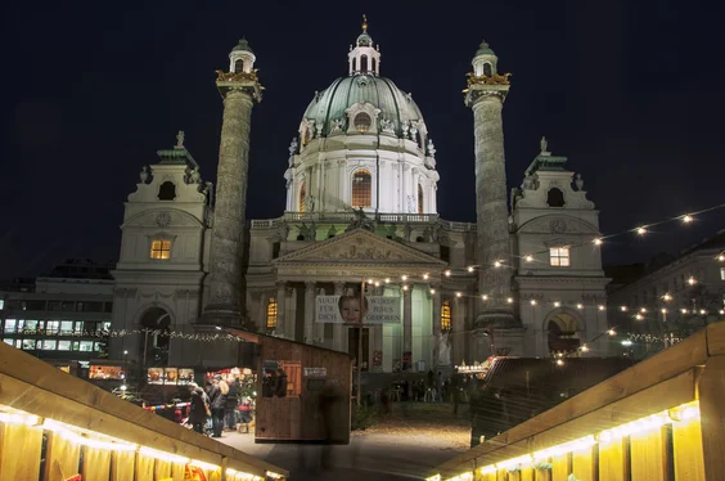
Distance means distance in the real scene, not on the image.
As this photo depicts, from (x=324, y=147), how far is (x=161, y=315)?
76.8 feet

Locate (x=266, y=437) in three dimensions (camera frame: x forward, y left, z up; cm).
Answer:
(1884, 273, -562)

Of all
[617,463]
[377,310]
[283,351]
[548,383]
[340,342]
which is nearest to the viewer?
[617,463]

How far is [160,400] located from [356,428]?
8.34 metres

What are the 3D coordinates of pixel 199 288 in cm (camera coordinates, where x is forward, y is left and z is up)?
(5287, 1297, -384)

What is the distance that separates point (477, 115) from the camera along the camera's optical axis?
48.3 m

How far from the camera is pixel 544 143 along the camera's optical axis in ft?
190

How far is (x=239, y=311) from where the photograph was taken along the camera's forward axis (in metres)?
48.9

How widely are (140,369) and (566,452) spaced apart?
133 feet

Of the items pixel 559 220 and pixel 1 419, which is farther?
pixel 559 220

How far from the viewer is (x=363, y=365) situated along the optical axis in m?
51.0

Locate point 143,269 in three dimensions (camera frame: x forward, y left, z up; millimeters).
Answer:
(52990, 17514, -2310)

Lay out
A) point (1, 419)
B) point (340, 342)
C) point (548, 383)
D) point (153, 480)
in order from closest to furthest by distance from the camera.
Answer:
1. point (1, 419)
2. point (153, 480)
3. point (548, 383)
4. point (340, 342)

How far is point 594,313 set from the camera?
172 feet

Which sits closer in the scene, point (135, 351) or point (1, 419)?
point (1, 419)

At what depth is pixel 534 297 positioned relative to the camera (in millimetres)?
52040

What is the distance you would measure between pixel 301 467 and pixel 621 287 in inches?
2834

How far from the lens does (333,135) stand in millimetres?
67221

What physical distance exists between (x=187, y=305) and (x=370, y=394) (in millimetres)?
22476

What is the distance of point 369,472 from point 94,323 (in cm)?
7240

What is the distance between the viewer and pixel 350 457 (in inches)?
616

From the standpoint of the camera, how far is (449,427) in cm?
2503

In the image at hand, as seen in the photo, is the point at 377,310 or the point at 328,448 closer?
the point at 328,448
